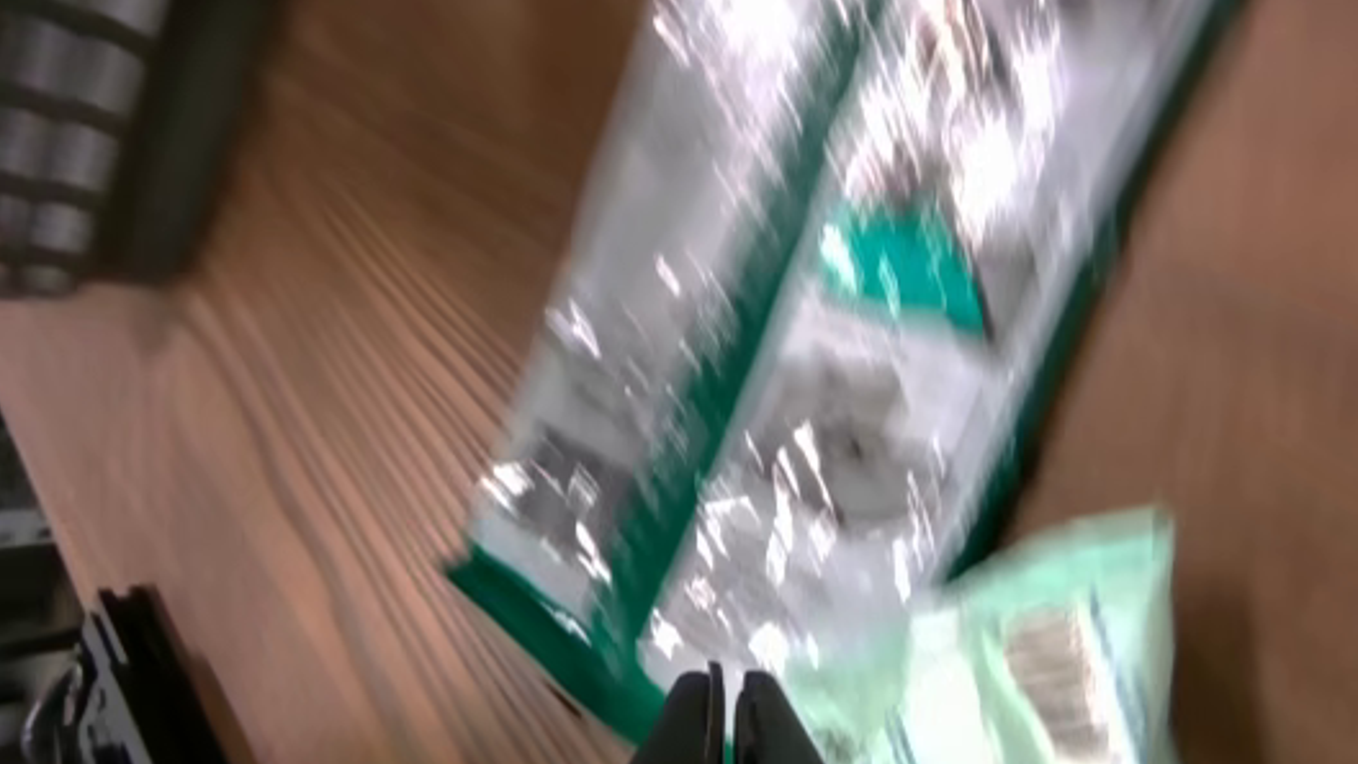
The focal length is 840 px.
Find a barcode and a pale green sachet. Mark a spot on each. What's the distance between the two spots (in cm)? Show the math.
Barcode: pixel (1053, 659), depth: about 15.6 cm
Pale green sachet: pixel (988, 716), depth: about 16.3 cm
Gap in the image plane: about 1.7 cm
Depth gap = 16.3 - 15.6 = 0.7 cm
Straight-line distance = sqrt(gap in the image plane^2 + depth gap^2) = sqrt(1.7^2 + 0.7^2) = 1.8 cm
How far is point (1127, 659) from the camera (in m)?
0.150
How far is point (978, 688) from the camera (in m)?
0.165
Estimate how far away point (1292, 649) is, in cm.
14.7
